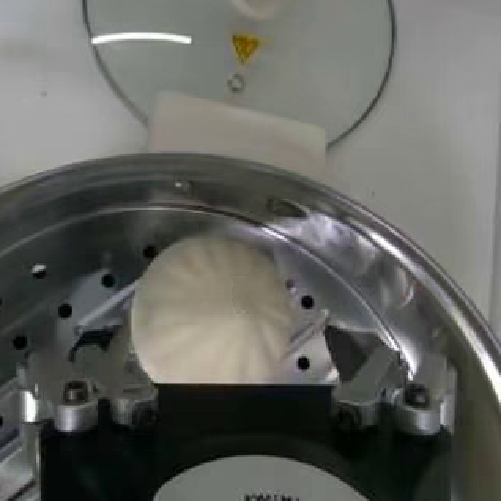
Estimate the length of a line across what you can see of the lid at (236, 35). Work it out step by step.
Actual size ≈ 28.6 cm
Edge pixels: (89, 35), (394, 35)
Size in the image = 394 − 89 = 305 px
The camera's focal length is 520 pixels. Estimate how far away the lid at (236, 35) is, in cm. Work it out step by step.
Distance from the camera = focal length × actual size / size in the image = 520 × 28.6 / 305 = 48.8 cm
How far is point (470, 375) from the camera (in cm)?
22.2
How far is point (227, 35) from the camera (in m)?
0.47
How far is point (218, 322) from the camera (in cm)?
22.0
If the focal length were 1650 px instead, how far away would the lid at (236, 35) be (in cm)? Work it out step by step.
Distance from the camera = focal length × actual size / size in the image = 1650 × 28.6 / 305 = 154.7 cm
